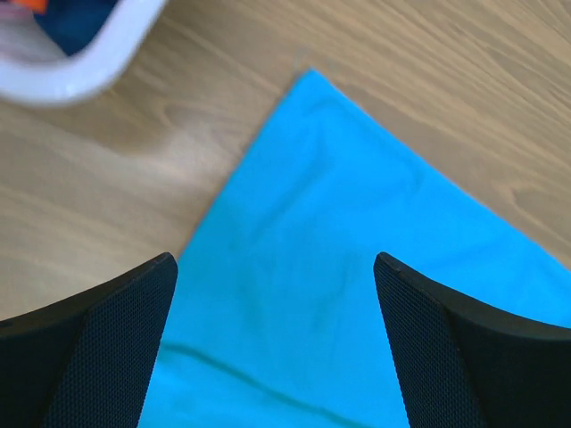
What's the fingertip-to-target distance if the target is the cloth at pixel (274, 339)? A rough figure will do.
6 inches
